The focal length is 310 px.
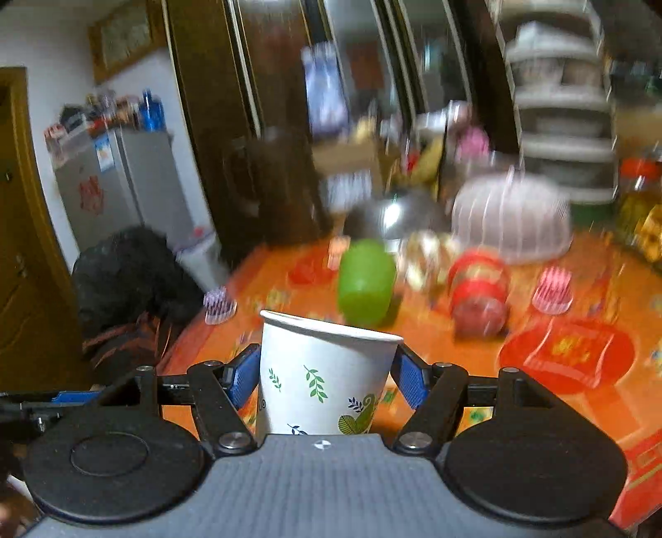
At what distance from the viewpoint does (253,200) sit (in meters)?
0.655

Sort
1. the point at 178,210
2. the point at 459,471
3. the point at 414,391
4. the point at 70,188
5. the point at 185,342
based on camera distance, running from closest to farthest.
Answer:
the point at 459,471 → the point at 414,391 → the point at 185,342 → the point at 70,188 → the point at 178,210

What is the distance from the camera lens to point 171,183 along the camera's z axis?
1.586 m

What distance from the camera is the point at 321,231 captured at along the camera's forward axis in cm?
66.4

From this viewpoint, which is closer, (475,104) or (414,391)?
(414,391)

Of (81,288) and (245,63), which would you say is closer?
(81,288)

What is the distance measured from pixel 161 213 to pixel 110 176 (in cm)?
35.7

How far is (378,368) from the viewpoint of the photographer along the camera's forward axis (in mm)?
111

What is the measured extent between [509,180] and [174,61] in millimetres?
1360

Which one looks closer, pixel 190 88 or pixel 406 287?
pixel 406 287

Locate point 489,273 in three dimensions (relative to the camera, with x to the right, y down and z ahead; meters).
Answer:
(0.154, -0.002, 0.263)

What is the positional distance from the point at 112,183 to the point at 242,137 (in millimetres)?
663

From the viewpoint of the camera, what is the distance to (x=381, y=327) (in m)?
0.334

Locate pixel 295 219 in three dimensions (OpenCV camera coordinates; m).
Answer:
(-0.064, -0.118, 0.633)

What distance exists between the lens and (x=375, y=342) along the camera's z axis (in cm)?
10.7

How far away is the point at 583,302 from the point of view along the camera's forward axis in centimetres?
26.7

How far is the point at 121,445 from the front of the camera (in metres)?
0.045

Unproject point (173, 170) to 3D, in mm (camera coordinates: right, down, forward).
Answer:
(-922, -640, 1625)

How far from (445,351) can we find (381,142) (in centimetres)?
61.6

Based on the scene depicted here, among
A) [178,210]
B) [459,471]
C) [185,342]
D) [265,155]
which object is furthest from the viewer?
[178,210]

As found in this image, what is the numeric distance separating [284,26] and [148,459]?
1.370 metres

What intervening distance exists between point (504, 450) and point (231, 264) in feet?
4.627

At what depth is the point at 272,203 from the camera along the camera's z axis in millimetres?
627
